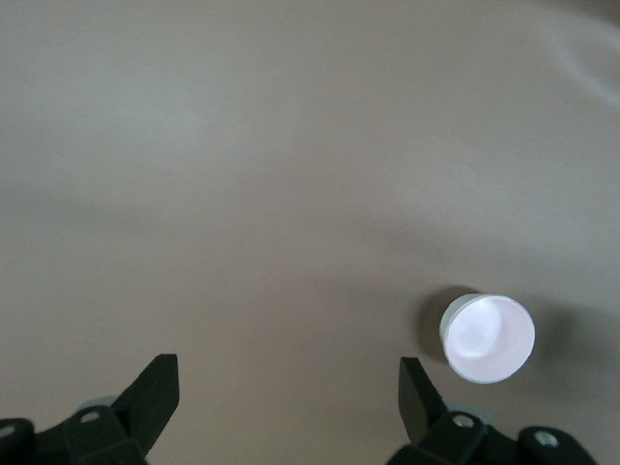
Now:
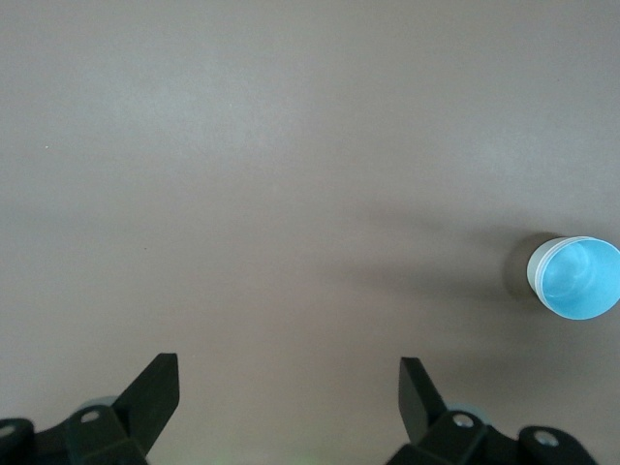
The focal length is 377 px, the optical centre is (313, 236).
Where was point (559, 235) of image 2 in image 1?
[476, 291]
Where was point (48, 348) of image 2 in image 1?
out of view
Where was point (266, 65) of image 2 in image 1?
[171, 66]
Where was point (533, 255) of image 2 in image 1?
[448, 308]
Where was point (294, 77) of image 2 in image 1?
[201, 84]
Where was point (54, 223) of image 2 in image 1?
out of view
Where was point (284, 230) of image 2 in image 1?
[175, 253]
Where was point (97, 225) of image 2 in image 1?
out of view
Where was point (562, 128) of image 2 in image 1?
[485, 178]
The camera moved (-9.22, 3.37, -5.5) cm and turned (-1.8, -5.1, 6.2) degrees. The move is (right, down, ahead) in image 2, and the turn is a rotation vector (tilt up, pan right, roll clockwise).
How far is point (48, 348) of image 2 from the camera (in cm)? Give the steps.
Match in image 1: out of view, so can't triangulate
Depth by eye ~ 61.8 cm
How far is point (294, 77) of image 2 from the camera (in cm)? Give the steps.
Match in image 1: (201, 84)
Lens distortion: small
With the camera's turn undone = (201, 84) rotated by (1.8, 5.1, -6.2) degrees = (219, 85)
Disparity in x = 219 - 294 = -75 px
Pixels from centre = 219 - 313 = -94 px
Depth = (focal length * move right - pixels from centre * move ahead) / disparity = (377 * (-9.22) - (-94) * (-5.5)) / (-75) = (-3475.94 - 517) / (-75) = -3992.94 / (-75) = 53.2 cm
